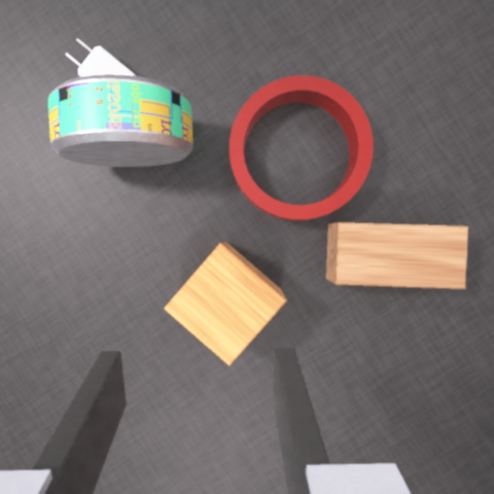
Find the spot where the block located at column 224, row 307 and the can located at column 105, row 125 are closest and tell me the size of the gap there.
6.0 cm
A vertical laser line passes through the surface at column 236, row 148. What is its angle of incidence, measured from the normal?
0 deg
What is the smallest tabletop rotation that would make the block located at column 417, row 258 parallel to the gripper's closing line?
3 deg
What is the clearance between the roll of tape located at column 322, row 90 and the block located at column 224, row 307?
3.3 cm
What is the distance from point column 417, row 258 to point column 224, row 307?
12.5 cm
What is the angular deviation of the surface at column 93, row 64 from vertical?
89 deg
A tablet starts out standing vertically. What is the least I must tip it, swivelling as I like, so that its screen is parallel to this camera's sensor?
88 deg
